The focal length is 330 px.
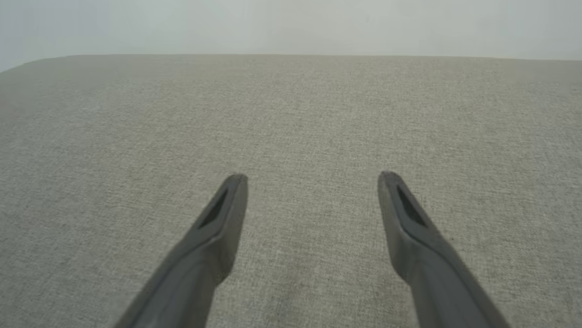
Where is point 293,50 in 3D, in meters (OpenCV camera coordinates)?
(0.003, -0.203, 0.583)

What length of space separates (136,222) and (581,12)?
23.23 inches

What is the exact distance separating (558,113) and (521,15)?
0.29 metres

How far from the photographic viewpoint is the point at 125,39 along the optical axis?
2.238ft

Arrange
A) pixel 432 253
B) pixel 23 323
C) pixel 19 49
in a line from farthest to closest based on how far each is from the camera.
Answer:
pixel 19 49 → pixel 23 323 → pixel 432 253

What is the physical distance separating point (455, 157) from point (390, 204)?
5.81 inches

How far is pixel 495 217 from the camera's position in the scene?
172 millimetres

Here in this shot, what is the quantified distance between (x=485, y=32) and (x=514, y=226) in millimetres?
418

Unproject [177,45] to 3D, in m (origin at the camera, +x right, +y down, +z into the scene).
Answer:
(-0.222, -0.232, 0.653)

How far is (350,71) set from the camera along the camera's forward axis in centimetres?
34.0

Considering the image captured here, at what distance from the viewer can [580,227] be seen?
159 millimetres

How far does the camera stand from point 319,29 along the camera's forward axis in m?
0.55

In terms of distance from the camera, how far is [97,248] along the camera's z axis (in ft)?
0.70

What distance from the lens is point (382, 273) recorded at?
16.3 centimetres

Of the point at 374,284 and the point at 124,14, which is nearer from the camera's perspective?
the point at 374,284

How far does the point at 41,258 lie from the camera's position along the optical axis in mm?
215

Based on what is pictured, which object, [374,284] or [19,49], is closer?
[374,284]

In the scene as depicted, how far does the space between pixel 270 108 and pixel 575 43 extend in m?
0.47

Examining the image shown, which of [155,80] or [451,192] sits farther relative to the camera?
[155,80]

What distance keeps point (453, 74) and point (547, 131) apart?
0.12m

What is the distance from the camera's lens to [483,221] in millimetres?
172

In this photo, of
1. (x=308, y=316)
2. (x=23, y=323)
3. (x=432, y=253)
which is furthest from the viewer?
(x=23, y=323)

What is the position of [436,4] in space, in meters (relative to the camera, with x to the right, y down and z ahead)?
(0.218, -0.240, 0.464)
